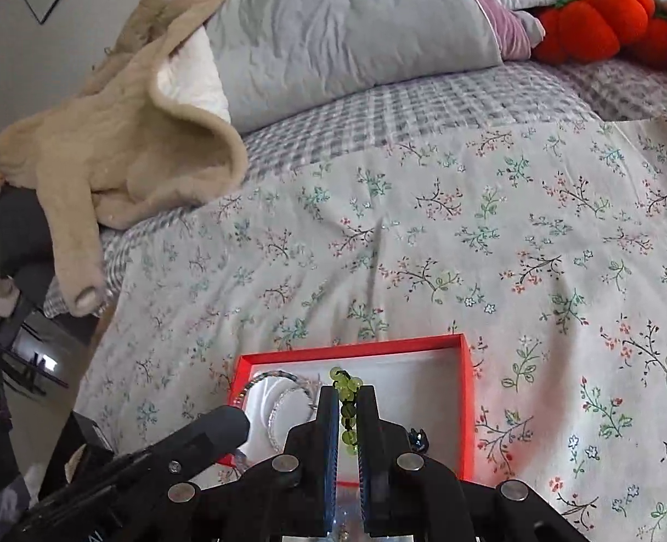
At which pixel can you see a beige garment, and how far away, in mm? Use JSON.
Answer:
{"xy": [111, 142], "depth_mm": 822}

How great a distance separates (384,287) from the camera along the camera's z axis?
1.039 feet

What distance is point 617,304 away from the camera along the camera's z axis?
198 millimetres

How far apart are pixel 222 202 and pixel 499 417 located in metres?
0.473

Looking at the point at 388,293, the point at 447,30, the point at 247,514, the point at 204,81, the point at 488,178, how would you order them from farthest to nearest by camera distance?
the point at 204,81 → the point at 447,30 → the point at 488,178 → the point at 388,293 → the point at 247,514

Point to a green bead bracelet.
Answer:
(345, 379)

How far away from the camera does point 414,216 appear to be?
15.19 inches

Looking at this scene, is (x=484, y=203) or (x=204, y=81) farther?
(x=204, y=81)

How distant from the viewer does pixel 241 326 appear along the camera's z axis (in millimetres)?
372

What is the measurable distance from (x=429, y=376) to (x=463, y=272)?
0.405 ft

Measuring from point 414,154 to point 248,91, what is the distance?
18.16 inches

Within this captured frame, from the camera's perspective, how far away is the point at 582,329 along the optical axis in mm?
199

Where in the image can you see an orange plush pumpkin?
[599, 17]

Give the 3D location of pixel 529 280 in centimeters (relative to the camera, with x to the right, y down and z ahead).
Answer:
(16.5, 0.4, 25.2)

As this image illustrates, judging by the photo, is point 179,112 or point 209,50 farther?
point 209,50

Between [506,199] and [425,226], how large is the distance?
0.327ft

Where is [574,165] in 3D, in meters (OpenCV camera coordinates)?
(0.272, -0.132, 0.303)

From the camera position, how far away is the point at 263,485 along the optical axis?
0.065 m

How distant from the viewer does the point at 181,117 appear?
54.4 cm

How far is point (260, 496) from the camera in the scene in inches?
2.41
